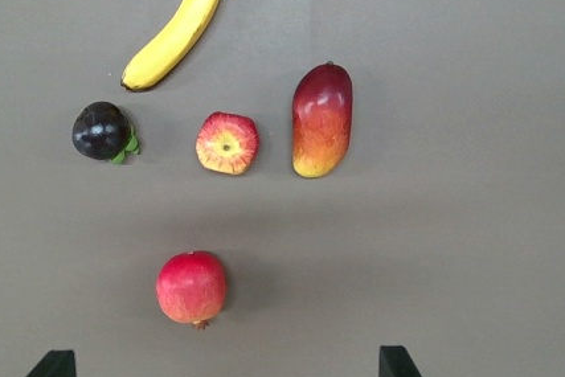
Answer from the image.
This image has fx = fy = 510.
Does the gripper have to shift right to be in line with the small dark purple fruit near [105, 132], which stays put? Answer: nope
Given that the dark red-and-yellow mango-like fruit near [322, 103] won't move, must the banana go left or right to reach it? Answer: right
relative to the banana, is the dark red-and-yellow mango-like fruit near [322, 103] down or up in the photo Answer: down
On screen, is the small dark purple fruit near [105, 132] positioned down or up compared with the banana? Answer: down
